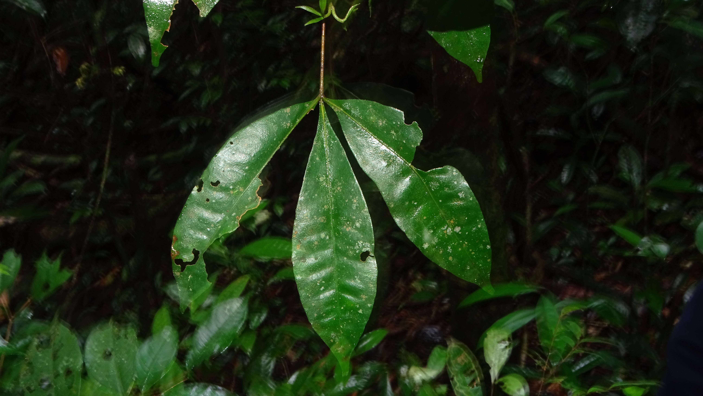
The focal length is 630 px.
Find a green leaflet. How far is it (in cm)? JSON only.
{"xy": [335, 247], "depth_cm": 32.1}
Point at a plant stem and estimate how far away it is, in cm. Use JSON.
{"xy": [322, 63], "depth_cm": 34.5}
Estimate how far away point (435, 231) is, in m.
0.327
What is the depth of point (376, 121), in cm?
33.5
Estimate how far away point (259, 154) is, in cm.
33.6
